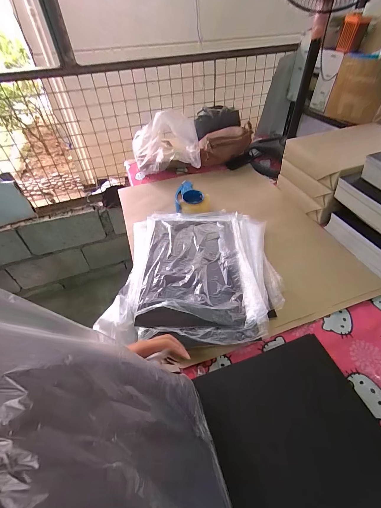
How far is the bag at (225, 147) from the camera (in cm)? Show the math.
Edges: (199, 152), (252, 138)
Actual size ~ 25.4 cm
Apparent size = sqrt((252 - 199)**2 + (152 - 138)**2) = 55 px
Focal length ~ 230 px
Depth = focal length * actual size / apparent size = 230 * 25.4 / 55 = 106.2 cm
